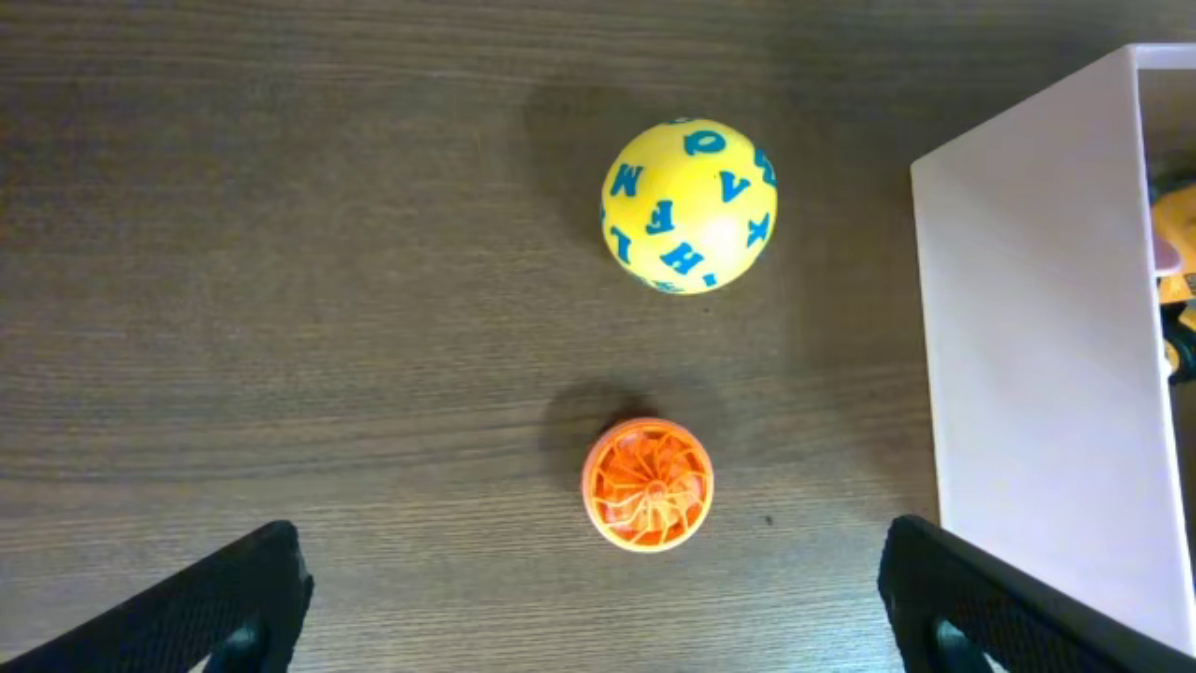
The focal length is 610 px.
Question: The orange disc less wide than 2.4 centimetres? Answer yes or no.
Answer: no

Question: From where this photo was taken, how far away is the orange disc? Reply in plain English.
Answer: Approximately 23.3 centimetres.

Question: Please work out how wide the yellow letter ball is. Reply in plain English.
Answer: I'd say 6.2 centimetres.

Question: please estimate depth for the yellow letter ball
Reply in plain English.
Answer: It's 20.5 centimetres away.

